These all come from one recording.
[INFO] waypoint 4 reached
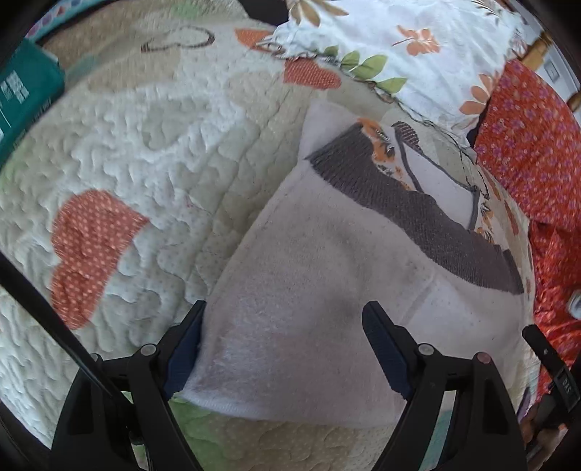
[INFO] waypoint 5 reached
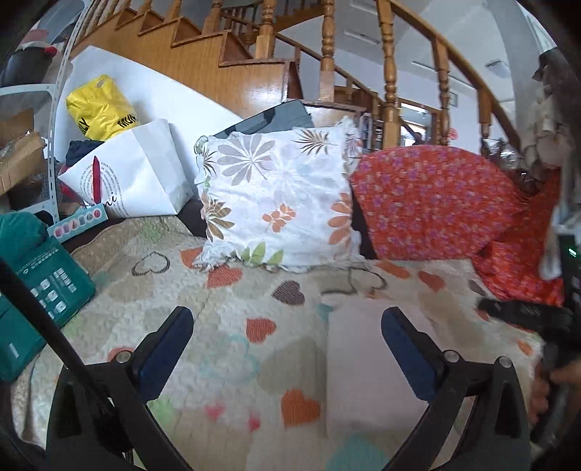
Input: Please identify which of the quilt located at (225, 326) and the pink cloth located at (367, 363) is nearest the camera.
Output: It's the pink cloth.
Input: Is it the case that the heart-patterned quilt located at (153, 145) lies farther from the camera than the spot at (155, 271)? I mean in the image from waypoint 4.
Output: yes
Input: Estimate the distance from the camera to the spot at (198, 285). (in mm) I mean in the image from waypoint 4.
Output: Maybe 120 mm.
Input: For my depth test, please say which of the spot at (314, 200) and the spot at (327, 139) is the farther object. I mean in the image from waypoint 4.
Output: The spot at (327, 139) is deeper.
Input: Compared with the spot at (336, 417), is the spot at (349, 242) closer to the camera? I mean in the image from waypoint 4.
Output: no
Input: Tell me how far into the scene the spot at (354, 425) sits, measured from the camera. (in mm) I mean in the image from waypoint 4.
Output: 90 mm or so.
